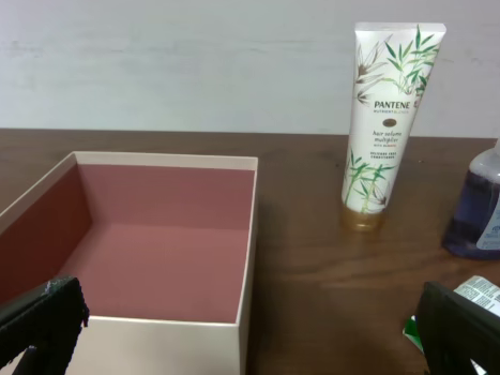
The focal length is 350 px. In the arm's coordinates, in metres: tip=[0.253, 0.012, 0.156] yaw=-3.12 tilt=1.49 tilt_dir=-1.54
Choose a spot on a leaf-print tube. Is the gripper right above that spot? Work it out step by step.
Leaf-print tube: at (396, 46)
Where the gripper would land: below the picture
Offset right in the picture ≈ 0.129 m
Offset up in the picture ≈ 0.252 m
Picture right, in the arm's axes = (cos(yaw), sin(yaw)) = (cos(-3.12), sin(-3.12)) = (-1.000, -0.022)
Picture up, in the arm's axes = (-sin(yaw), cos(yaw)) = (0.022, -1.000)
Move = offset right · picture right + offset up · picture up = 0.129 · (-1.000, -0.022) + 0.252 · (0.022, -1.000) = (-0.123, -0.255) m
Target = tip + move = (0.253, 0.012) + (-0.123, -0.255) = (0.130, -0.243) m
Length of the move = √((-0.123)² + (-0.255)²) = 0.283 m
Lined up (within 0.02 m)? 0.283 ≥ 0.02, so no
